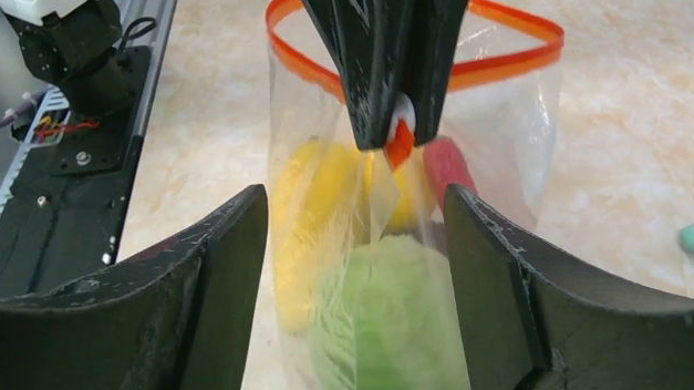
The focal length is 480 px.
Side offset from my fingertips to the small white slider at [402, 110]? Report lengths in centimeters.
Maybe 1.4 cm right.
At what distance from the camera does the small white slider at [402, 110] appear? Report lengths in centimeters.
It's 14.2 cm away.
